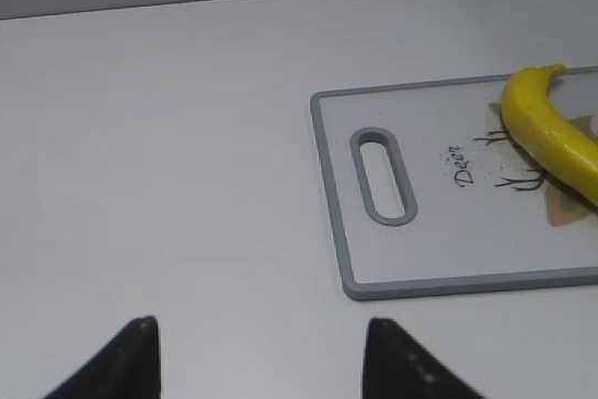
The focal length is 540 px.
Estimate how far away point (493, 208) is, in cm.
41.3
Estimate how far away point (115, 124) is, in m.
0.520
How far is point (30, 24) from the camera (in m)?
0.651
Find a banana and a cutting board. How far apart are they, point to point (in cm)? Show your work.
Banana: pixel (560, 148), depth ≈ 40.5 cm
Cutting board: pixel (478, 220), depth ≈ 40.6 cm
Difference in the image plane ≈ 8.1 cm
Depth difference = 40.6 - 40.5 = 0.1 cm
Total distance = √(difference in the image plane² + depth difference²) = √(8.1² + 0.1²) = 8.1 cm
